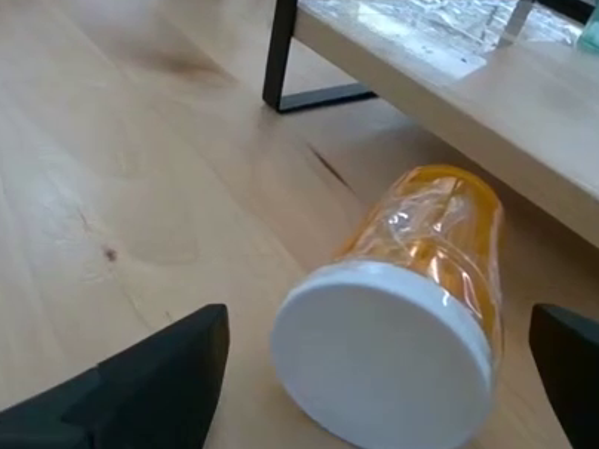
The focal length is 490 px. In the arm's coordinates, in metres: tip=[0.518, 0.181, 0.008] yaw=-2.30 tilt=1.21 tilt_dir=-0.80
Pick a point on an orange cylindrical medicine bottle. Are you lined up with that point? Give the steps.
Orange cylindrical medicine bottle: at (387, 331)
Spot straight below the gripper: (394, 325)
Error right in the image ≈ -0.007 m
Error up in the image ≈ -0.014 m
Image right, in the arm's axes = (cos(yaw), sin(yaw)) = (cos(-2.30), sin(-2.30)) = (-0.666, -0.746)
Image up, in the arm's axes = (-sin(yaw), cos(yaw)) = (0.746, -0.666)
Move = error right * image right + error up * image up = -0.007 * (-0.666, -0.746) + (-0.014) * (0.746, -0.666) = (-0.006, 0.015) m
Goal = tip + move = (0.518, 0.181) + (-0.006, 0.015) = (0.512, 0.196) m
Distance to move = sqrt((-0.006)^2 + 0.015^2) = 0.016 m
Lined up (within 0.02 m)? 0.016 < 0.02, so yes
